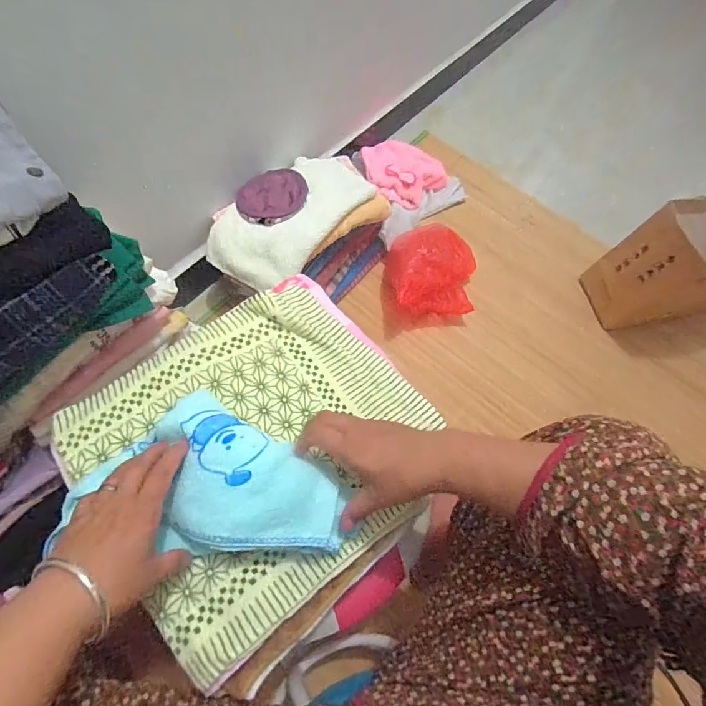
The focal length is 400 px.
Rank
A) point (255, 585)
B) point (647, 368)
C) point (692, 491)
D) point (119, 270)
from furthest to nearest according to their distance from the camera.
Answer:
point (647, 368), point (119, 270), point (255, 585), point (692, 491)

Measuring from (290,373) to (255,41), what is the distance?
664mm

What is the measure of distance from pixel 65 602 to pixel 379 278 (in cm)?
78.6

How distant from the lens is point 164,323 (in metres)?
0.62

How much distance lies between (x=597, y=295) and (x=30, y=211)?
41.59 inches

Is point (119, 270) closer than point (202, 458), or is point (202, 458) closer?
point (202, 458)

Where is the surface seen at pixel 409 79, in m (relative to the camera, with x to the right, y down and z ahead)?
(0.159, -0.773, 1.123)

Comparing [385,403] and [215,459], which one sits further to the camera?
[385,403]

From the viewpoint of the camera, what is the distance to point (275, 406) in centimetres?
47.1

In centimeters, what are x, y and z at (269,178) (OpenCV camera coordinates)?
(-16.3, -33.9, 77.4)

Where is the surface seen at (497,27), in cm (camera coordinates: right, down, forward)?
(48.1, -108.6, 132.5)

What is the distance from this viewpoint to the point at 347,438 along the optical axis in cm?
36.6

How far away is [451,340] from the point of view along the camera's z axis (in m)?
0.87

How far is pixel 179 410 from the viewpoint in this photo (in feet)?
1.33

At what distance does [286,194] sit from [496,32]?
3.820ft

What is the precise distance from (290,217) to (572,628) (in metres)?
0.69

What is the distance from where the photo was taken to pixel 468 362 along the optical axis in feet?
2.81

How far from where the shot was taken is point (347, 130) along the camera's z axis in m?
0.98

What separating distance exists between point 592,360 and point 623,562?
68.0cm

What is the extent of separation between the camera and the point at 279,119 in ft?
2.78

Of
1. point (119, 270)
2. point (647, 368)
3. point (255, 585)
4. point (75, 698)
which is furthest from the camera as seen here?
point (647, 368)

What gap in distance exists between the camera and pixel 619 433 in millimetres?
351

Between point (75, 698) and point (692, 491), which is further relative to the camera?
point (75, 698)
